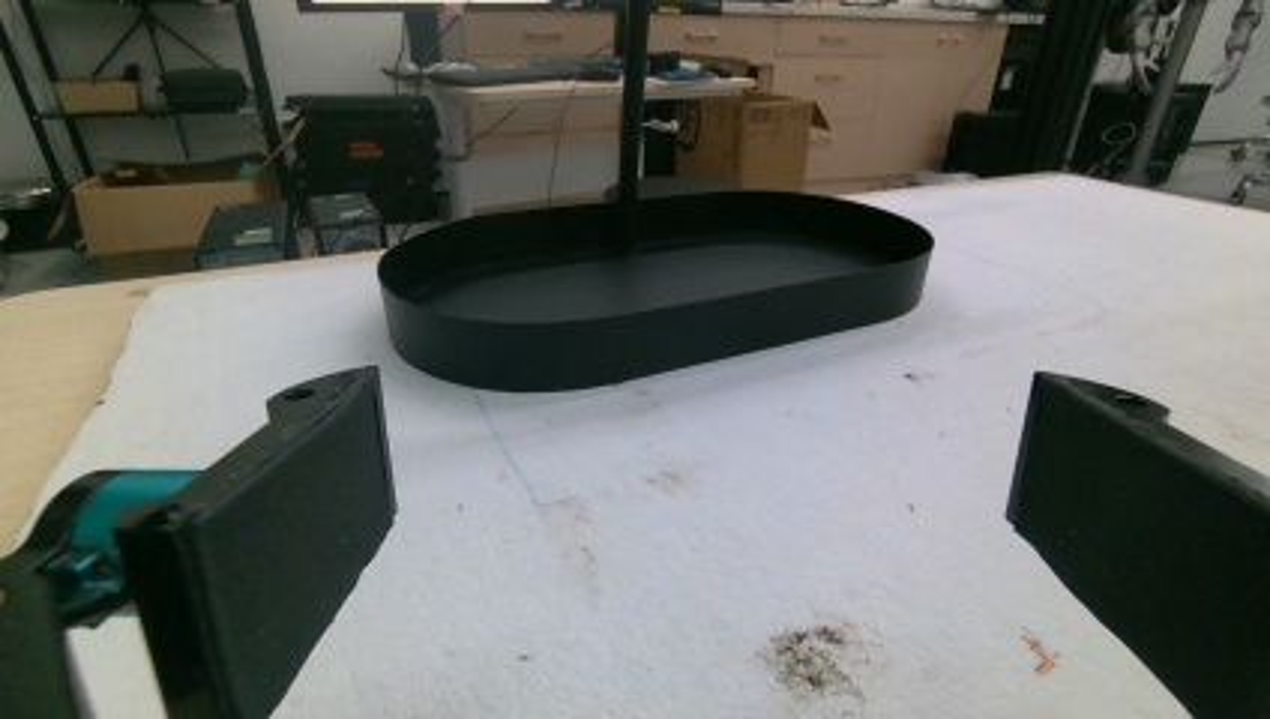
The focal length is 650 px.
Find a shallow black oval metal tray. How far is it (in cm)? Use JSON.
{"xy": [561, 298], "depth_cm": 34.2}
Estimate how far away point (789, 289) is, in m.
0.287
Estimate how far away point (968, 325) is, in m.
0.328
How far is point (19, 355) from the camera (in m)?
0.317
